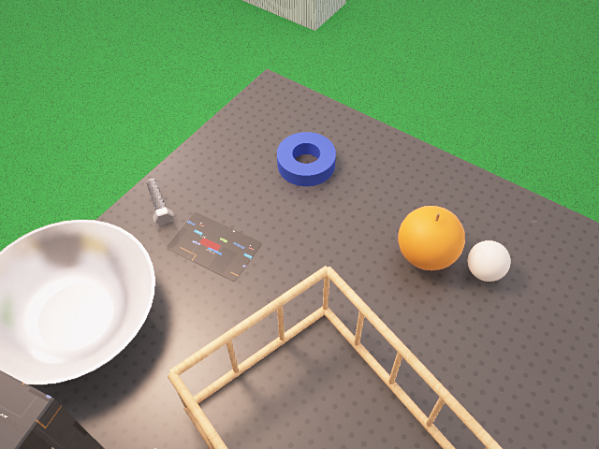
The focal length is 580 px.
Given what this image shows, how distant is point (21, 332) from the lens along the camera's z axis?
1.783ft

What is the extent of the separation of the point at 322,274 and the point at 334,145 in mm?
242

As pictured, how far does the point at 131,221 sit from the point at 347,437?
0.320 m

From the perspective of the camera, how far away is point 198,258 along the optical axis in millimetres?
600

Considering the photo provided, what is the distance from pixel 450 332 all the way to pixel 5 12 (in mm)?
1955

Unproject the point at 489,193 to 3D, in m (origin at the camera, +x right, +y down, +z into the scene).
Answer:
(0.211, -0.035, 0.649)

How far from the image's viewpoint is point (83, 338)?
1.786 ft

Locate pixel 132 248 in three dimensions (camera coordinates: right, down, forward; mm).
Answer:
(-163, 23, 564)

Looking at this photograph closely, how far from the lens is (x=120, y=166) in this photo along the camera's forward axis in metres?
1.516

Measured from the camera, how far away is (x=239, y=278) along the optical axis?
0.586 m

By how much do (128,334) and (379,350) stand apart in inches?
9.06

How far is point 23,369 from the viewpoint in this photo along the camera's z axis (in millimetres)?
507

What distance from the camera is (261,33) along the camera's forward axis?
1.846 meters

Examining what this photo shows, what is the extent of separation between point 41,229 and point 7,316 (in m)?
0.088

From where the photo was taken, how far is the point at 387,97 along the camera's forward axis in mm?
1663

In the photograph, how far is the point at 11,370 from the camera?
1.627 ft

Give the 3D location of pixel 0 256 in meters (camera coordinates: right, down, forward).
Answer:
(-0.285, 0.031, 0.550)
